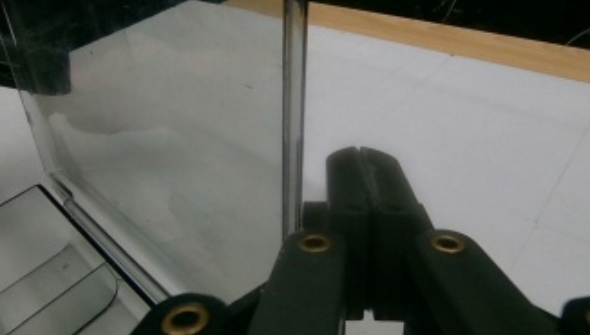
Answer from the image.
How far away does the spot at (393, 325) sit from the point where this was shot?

Around 16.8cm.

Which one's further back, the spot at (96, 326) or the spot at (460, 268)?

The spot at (96, 326).

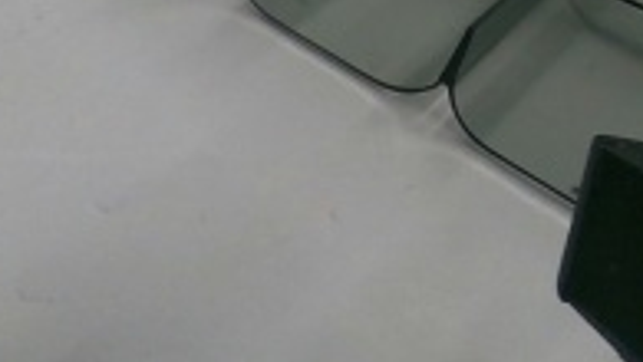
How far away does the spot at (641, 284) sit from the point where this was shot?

Around 7.1cm.

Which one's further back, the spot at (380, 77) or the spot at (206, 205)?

The spot at (380, 77).

